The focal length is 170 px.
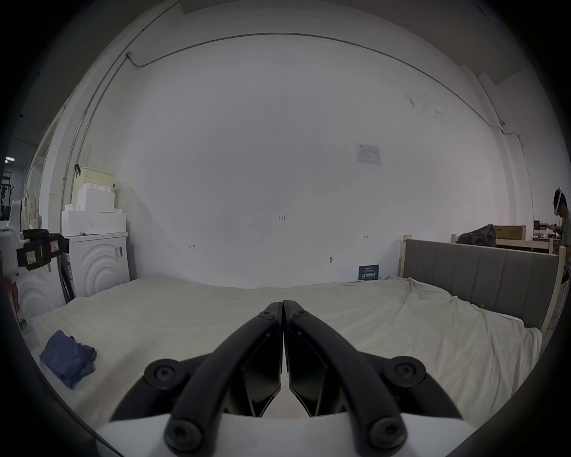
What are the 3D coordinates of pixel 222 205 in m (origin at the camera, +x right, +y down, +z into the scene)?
(-0.436, -0.159, 1.100)

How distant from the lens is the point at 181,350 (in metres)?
0.385

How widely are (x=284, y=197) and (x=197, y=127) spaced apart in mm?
918

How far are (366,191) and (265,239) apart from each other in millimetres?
816

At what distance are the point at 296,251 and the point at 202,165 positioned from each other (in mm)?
913

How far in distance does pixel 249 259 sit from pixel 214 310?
0.464 meters

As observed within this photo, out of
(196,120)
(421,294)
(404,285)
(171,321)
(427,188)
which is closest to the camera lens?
(171,321)

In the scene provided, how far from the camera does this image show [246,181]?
3.625 feet

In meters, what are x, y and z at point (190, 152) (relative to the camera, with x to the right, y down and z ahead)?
(-0.731, -0.587, 1.078)

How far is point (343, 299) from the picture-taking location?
2.715 ft

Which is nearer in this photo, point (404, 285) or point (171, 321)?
point (171, 321)

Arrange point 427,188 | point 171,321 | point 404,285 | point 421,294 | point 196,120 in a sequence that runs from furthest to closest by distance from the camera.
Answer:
point 427,188, point 196,120, point 404,285, point 421,294, point 171,321

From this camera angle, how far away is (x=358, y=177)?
114.4 cm

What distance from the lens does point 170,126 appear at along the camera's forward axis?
1.060 m

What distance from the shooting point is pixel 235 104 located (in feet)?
3.550

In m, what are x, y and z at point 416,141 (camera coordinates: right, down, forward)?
(1.266, -0.848, 1.166)

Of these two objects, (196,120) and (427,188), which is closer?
(196,120)

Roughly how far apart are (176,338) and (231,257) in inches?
27.71

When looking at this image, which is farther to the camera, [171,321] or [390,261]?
[390,261]

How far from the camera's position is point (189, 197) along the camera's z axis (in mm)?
1088

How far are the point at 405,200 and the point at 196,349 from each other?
5.287 feet

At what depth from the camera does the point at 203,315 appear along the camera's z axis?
2.083ft

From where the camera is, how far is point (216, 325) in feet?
1.865
